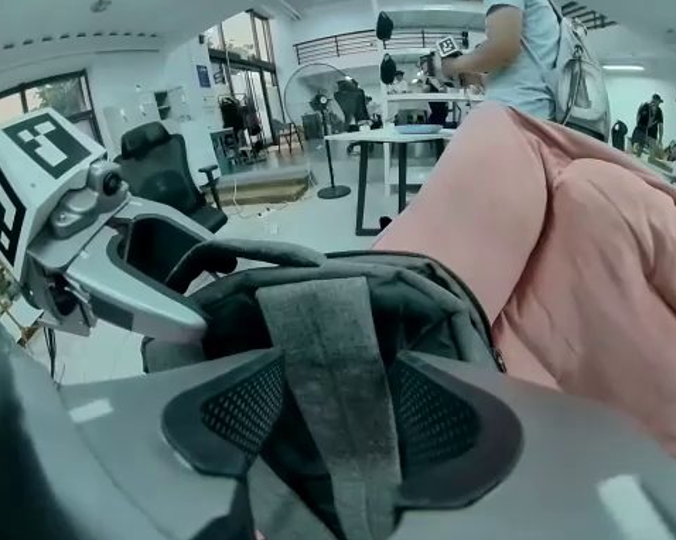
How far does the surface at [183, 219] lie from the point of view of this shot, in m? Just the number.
0.166
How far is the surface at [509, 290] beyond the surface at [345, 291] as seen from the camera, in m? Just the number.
0.094
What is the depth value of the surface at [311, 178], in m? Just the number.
2.786
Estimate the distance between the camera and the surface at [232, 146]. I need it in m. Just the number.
3.608
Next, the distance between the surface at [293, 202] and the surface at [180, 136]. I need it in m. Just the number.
1.384
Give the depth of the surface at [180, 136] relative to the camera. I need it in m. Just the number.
1.148
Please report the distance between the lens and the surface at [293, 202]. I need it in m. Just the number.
2.377
